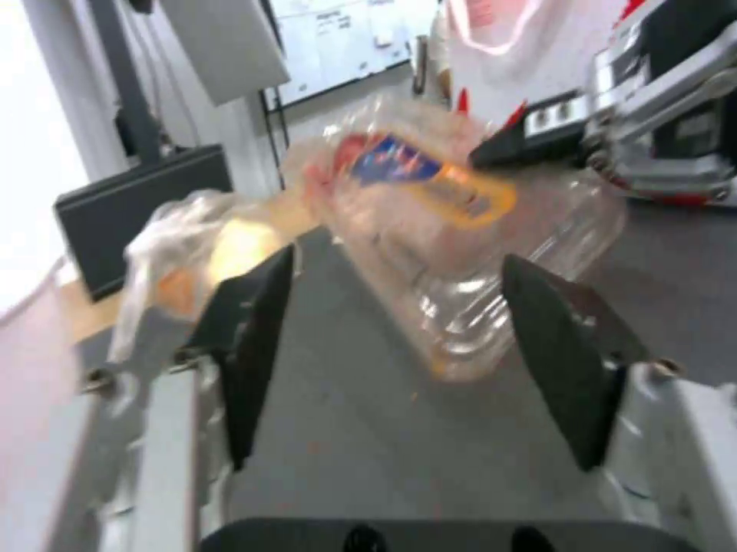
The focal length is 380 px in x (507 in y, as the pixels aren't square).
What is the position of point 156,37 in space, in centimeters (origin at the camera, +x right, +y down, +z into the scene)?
(-131.1, -112.6, 229.0)

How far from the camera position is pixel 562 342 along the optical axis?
9.5cm

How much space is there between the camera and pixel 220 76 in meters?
1.62

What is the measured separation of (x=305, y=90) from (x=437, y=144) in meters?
2.69

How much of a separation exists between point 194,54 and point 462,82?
155.6 centimetres

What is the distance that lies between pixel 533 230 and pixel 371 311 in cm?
13.4

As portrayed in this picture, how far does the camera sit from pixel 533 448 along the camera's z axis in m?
0.16

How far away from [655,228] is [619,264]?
0.179ft

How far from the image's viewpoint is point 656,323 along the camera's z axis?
0.21 metres

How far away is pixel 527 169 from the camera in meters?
0.20

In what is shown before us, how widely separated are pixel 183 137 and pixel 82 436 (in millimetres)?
2785

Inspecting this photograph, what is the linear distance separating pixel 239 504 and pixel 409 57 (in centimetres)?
338.6

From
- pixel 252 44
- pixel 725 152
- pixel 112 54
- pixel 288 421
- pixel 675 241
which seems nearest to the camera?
pixel 725 152

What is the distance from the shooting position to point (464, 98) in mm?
391

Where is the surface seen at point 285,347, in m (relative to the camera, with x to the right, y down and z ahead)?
(-0.059, 0.037, 0.269)

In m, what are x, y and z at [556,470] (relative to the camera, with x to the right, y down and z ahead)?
(0.078, 0.060, 0.153)

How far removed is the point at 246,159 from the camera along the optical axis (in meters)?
2.73

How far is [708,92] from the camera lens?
13.2 centimetres

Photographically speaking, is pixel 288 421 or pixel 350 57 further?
pixel 350 57

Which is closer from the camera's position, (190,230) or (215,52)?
(190,230)

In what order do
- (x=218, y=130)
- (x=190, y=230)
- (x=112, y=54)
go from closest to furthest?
(x=190, y=230) < (x=112, y=54) < (x=218, y=130)

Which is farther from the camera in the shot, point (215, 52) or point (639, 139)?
point (215, 52)

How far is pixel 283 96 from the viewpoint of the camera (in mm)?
2612
